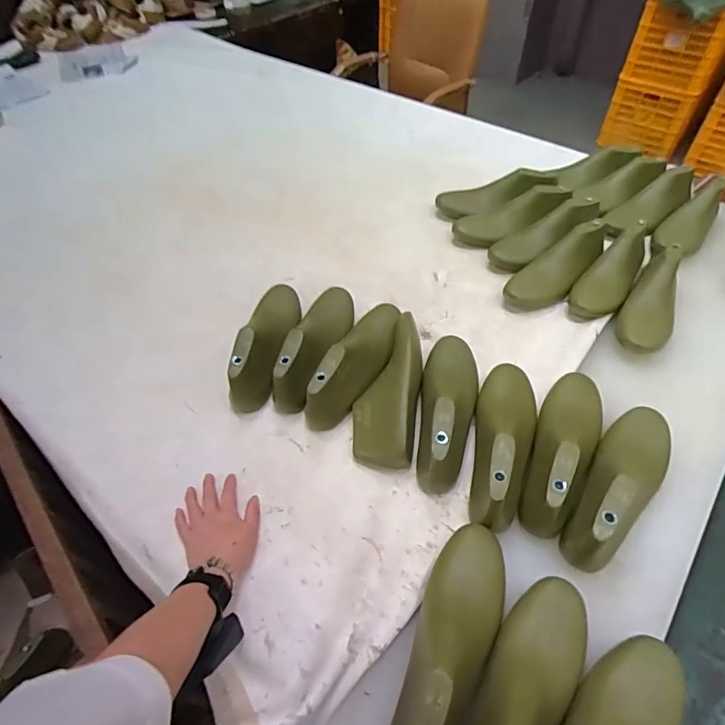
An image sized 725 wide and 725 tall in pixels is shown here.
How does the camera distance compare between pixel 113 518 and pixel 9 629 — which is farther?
pixel 9 629

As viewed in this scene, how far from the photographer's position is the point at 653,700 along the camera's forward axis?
1.506 feet

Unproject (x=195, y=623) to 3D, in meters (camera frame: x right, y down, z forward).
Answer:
(-0.162, 0.253, 0.455)

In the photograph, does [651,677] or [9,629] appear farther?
[9,629]

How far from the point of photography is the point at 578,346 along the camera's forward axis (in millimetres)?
788

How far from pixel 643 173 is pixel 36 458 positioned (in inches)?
51.10

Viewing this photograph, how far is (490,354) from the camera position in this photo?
787 millimetres

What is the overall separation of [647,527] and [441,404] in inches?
11.78

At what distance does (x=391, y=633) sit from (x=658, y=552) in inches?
13.46

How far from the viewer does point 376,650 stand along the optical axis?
1.686 feet

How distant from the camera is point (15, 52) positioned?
1.885 m

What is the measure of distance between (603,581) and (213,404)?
2.117 feet

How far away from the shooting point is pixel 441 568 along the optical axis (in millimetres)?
550

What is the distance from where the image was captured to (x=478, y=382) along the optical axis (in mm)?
737

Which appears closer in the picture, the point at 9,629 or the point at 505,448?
the point at 505,448

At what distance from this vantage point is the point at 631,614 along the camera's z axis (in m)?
0.548

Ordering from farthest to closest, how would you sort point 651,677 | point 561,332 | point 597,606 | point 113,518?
point 561,332 > point 113,518 > point 597,606 > point 651,677

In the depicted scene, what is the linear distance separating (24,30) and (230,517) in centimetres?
229.8

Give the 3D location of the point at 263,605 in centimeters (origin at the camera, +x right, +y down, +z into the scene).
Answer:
(-11.6, 28.5, 54.9)

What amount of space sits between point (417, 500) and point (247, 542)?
0.744 feet

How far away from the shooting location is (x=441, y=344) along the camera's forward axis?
2.544 feet

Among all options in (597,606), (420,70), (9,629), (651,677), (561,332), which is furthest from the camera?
(420,70)

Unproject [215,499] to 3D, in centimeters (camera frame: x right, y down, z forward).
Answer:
(-19.5, 18.2, 62.1)
